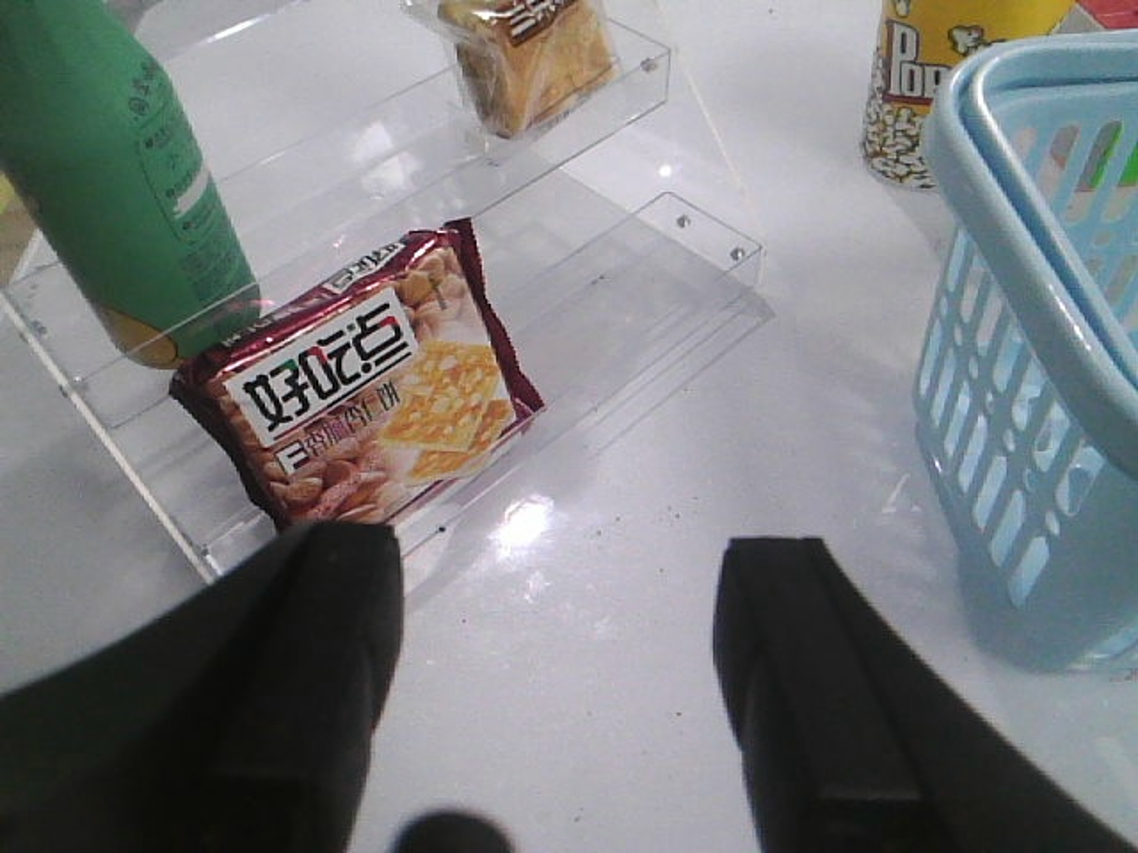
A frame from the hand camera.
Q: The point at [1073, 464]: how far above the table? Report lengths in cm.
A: About 12.3 cm.
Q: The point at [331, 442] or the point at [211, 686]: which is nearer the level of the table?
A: The point at [331, 442].
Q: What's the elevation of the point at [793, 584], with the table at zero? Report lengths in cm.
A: About 28.6 cm.
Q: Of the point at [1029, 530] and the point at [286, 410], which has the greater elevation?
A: The point at [286, 410].
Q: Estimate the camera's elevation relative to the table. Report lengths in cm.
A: About 38.0 cm.
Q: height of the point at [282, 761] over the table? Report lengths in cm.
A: About 30.4 cm.
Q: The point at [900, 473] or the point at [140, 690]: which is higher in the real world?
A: The point at [140, 690].
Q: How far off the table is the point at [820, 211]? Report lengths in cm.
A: About 0.0 cm.
